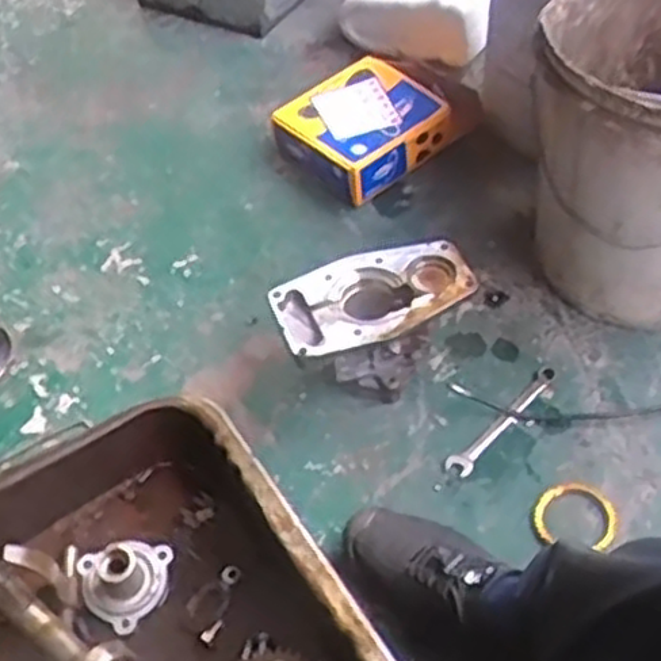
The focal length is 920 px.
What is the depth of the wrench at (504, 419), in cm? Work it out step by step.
Edges: (451, 473), (554, 370)
Real span across the view ≈ 15.7 cm
Span in pixels = sqrt((554 - 451)^2 + (473 - 370)^2) = 146 px
Distance = focal length * real span / span in pixels = 920 * 15.7 / 146 = 98.9 cm
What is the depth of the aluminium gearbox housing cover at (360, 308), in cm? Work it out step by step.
Edges: (290, 354), (477, 277)
Real span across the view ≈ 21.8 cm
Span in pixels = sqrt((477 - 290)^2 + (354 - 277)^2) = 202 px
Distance = focal length * real span / span in pixels = 920 * 21.8 / 202 = 99.3 cm
